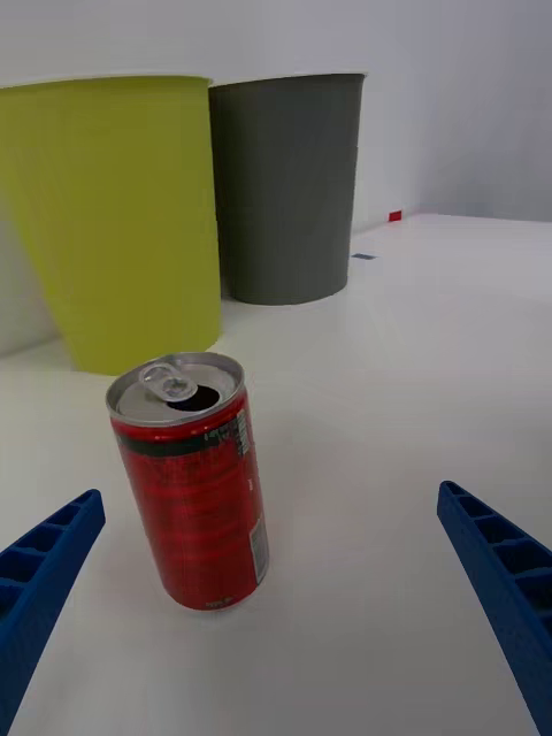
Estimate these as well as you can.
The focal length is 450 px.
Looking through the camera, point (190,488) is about 16.2 centimetres away.
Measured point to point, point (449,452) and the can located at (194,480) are 17.1 centimetres apart.
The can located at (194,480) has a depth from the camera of 16.1 centimetres.
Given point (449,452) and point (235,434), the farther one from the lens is point (449,452).
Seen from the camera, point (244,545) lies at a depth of 18.6 centimetres.
